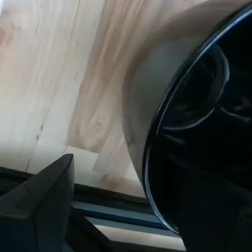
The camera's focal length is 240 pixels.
Say whether the arm needs to shift left or right to align with the black mug at (239, 119). right
Along the approach direction, how far is the black mug at (239, 119) past the fingertips? Use inches. Number only. 2.4
